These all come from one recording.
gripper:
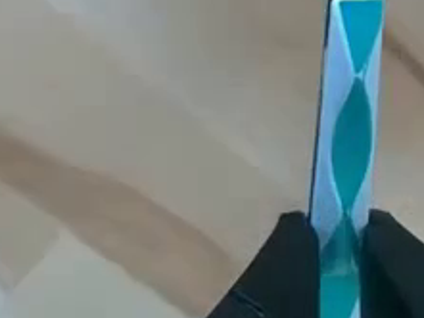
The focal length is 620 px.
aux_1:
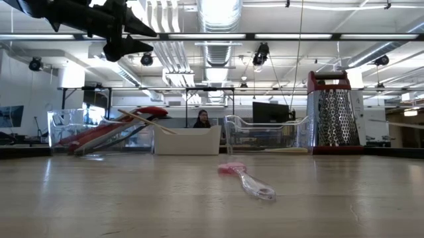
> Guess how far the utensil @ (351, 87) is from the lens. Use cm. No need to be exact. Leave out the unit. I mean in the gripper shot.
9
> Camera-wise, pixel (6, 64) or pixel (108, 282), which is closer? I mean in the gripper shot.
pixel (6, 64)
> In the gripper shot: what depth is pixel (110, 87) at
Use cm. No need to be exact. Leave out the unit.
13
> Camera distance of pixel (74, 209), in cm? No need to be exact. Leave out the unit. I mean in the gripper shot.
15
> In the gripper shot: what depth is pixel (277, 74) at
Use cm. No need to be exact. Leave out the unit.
12
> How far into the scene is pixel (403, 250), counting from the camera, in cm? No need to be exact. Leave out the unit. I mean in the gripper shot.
9
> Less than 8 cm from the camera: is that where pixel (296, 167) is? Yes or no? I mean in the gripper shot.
no
